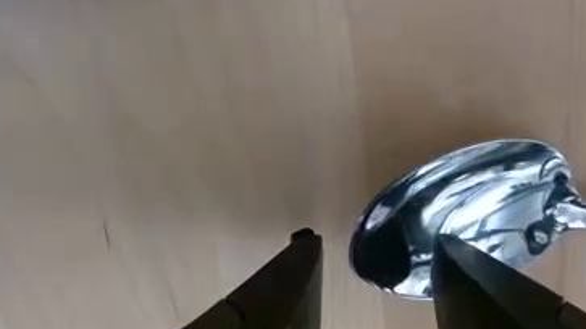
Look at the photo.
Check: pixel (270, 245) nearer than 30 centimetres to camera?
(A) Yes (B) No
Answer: A
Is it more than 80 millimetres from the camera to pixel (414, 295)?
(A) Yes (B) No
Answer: A
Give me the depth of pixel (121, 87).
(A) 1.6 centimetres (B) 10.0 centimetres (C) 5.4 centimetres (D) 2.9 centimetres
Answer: B
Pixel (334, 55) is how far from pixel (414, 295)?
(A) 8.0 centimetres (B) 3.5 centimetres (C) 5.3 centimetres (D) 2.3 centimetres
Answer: C
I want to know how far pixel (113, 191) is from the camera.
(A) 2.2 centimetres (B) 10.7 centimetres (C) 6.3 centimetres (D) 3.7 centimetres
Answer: B
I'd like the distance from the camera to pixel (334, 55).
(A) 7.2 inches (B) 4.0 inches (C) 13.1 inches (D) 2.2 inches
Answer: B
